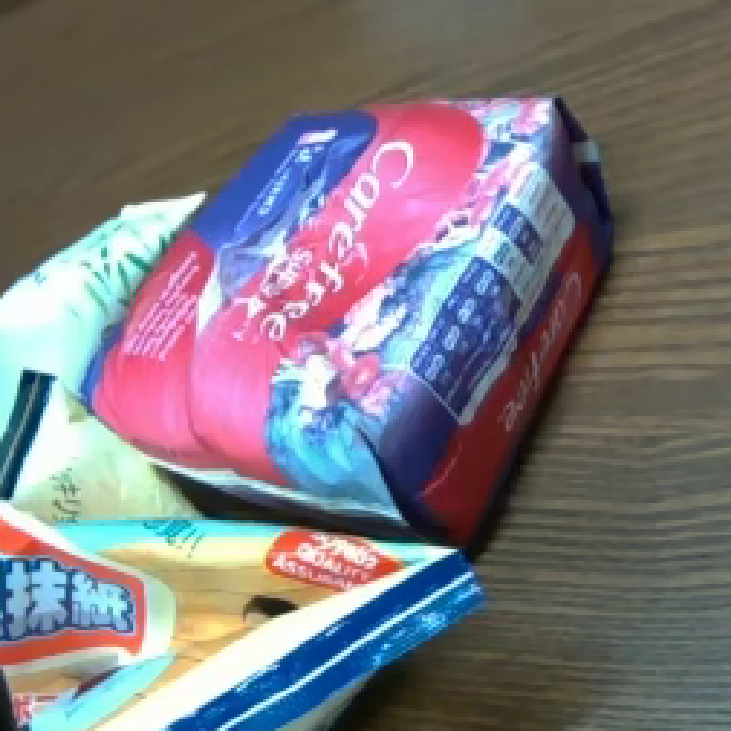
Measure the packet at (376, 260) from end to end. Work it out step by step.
True span ~ 12.6 cm
Opposite edges: (260, 498), (454, 101)
Span in pixels = sqrt((454 - 260)**2 + (498 - 101)**2) = 442 px
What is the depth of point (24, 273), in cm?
47.5
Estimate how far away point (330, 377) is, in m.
0.23
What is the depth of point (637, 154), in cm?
31.8
